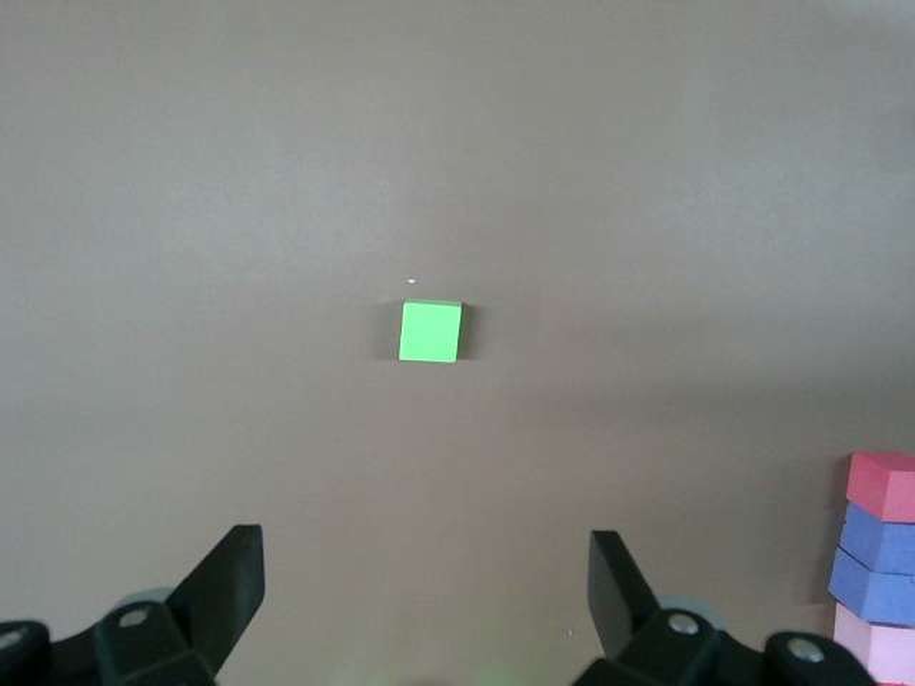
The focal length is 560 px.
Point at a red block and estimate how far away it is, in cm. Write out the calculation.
Position in the image: (881, 482)
Edges: (881, 453), (881, 519)
Apparent size = 519 - 453 = 66 px
Physical size: about 7.4 cm
Distance = focal length * physical size / apparent size = 560 * 7.4 / 66 = 62.8 cm
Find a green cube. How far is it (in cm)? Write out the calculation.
Position in the image: (431, 332)
Edges: (428, 360), (433, 301)
Apparent size = sqrt((433 - 428)^2 + (360 - 301)^2) = 59 px
Physical size: about 6.3 cm
Distance = focal length * physical size / apparent size = 560 * 6.3 / 59 = 59.8 cm
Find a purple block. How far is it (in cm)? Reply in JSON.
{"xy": [878, 596], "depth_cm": 62.6}
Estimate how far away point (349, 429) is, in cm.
65.6
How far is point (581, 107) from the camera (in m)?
0.59
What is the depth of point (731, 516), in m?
0.67
